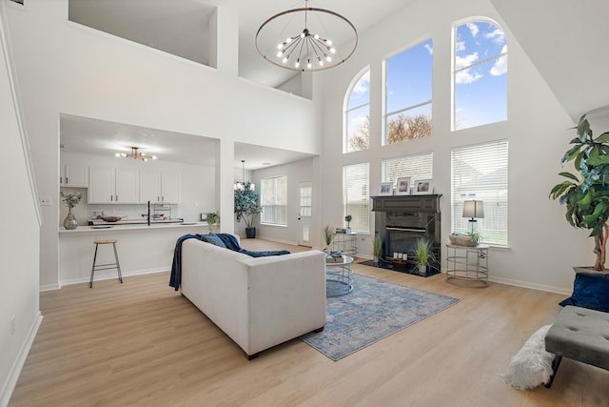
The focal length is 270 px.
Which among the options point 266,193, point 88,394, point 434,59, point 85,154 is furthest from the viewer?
point 266,193

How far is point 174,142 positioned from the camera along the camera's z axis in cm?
591

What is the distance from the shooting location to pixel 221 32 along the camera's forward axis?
5715 millimetres

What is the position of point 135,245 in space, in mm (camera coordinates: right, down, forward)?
(-3125, 775, 5059)

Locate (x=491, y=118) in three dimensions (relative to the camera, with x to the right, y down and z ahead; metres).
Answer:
(3.21, -1.45, 4.69)

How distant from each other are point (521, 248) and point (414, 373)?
3.45 meters

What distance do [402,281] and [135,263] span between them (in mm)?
4780

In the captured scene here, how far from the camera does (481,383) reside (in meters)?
1.96

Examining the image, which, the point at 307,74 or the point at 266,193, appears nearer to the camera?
the point at 307,74

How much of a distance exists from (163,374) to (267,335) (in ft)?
2.68

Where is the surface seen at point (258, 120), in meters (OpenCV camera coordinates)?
(-1.05, -1.88, 6.22)

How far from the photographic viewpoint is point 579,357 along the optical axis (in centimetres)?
175

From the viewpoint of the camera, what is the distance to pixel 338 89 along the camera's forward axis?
7.37 metres

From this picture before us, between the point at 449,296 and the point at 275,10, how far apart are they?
6.49 metres

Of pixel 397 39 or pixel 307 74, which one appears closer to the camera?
pixel 397 39

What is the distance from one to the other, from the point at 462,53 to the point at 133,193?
8474 mm

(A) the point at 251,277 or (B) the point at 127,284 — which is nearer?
(A) the point at 251,277

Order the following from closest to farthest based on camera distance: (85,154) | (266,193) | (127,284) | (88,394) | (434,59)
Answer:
(88,394) < (127,284) < (434,59) < (85,154) < (266,193)

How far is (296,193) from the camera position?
884 cm

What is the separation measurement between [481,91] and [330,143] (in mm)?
3604

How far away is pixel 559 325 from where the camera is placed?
2012mm

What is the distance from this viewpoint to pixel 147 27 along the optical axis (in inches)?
246

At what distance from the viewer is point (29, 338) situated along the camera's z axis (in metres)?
2.51
